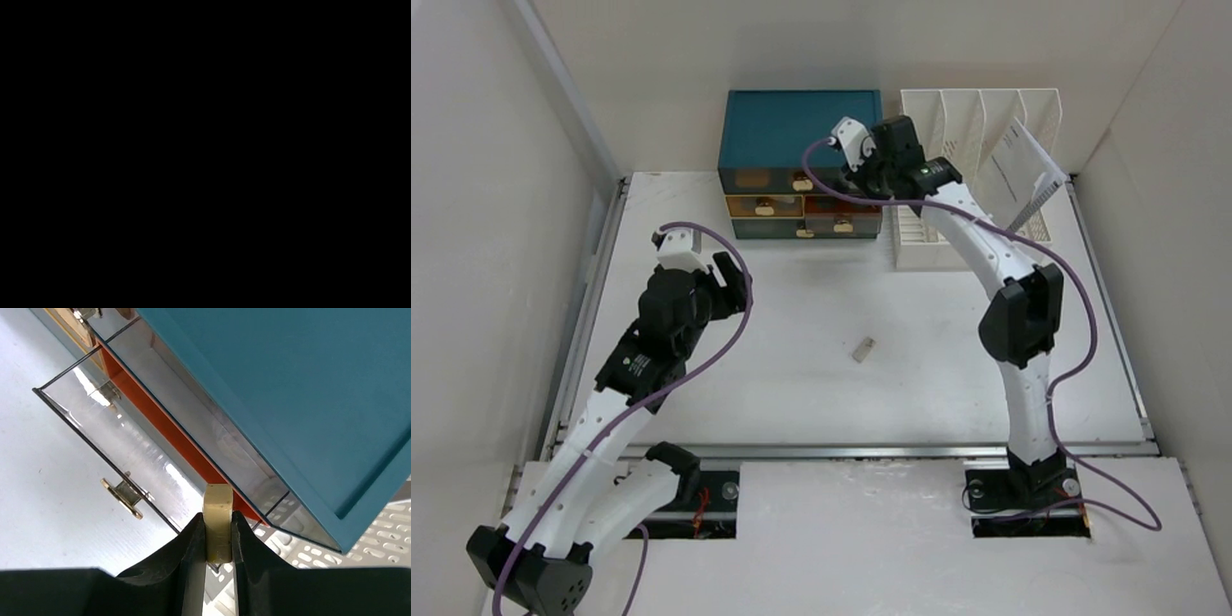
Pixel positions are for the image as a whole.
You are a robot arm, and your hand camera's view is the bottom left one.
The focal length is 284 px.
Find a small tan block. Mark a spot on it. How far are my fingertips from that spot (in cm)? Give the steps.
Where the fingertips would meet: at (220, 518), depth ≈ 14.9 cm
Small tan block: at (218, 511), depth ≈ 12.6 cm
Forward = object depth - fingertip depth = 12.6 - 14.9 = -2.3 cm
Right of the fingertips ≈ 0.0 cm
Down from the fingertips ≈ -0.6 cm
Distance = √(forward² + right² + down²) = √((-2.3)² + 0.0² + (-0.6)²) = 2.4 cm
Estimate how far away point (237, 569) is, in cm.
7.5
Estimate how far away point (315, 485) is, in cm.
12.1
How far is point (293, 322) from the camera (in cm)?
11.6
